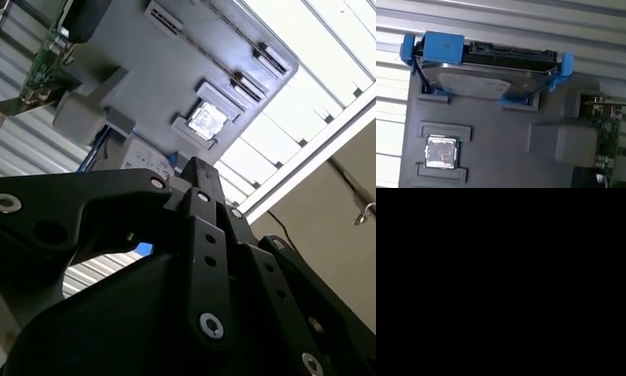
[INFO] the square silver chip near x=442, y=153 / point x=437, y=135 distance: 21 mm
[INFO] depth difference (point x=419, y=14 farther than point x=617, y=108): 70 mm
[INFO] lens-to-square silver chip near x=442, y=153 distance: 348 mm
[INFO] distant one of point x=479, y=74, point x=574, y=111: Point x=574, y=111
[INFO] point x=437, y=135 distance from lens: 352 mm
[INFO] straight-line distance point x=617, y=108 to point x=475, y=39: 171 mm
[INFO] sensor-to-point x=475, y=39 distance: 384 mm
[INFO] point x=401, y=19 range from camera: 375 mm
